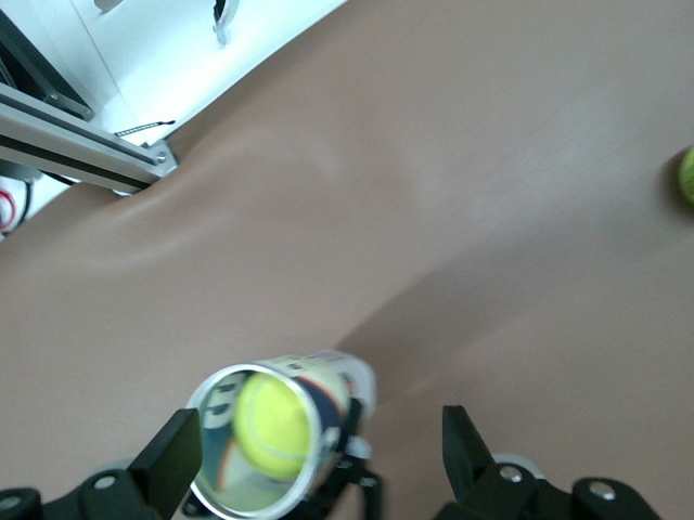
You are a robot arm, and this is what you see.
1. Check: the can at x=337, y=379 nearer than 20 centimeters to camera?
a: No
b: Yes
a
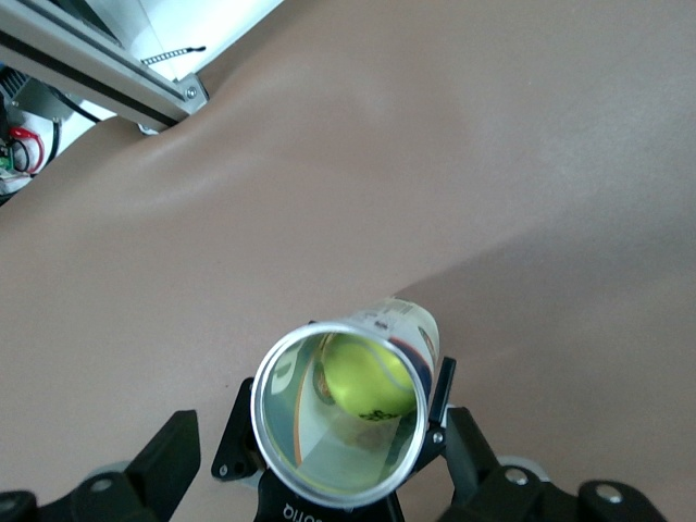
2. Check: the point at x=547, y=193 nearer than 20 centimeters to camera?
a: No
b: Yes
a
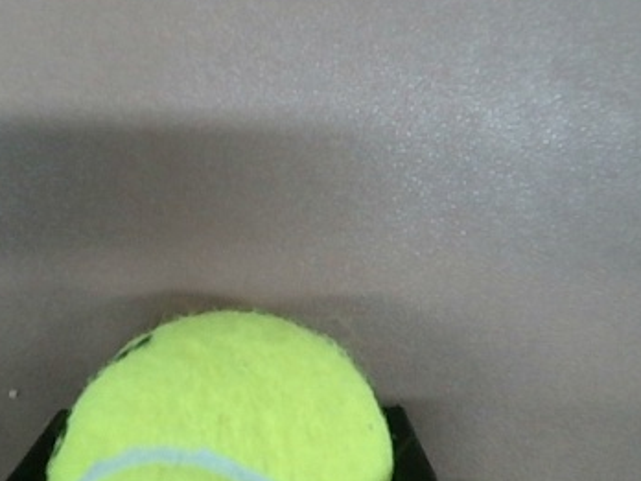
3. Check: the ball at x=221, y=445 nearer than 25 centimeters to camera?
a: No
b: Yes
b
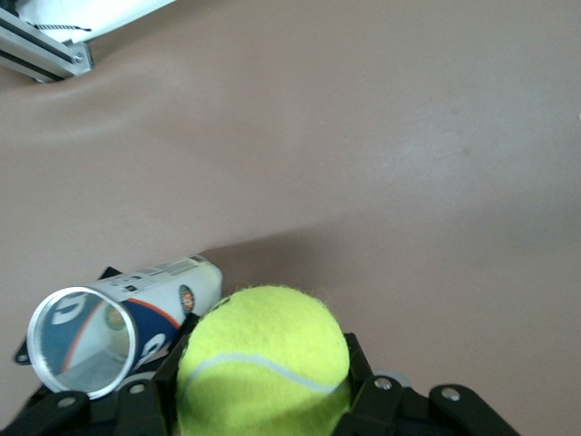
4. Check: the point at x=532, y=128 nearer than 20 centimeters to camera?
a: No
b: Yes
a
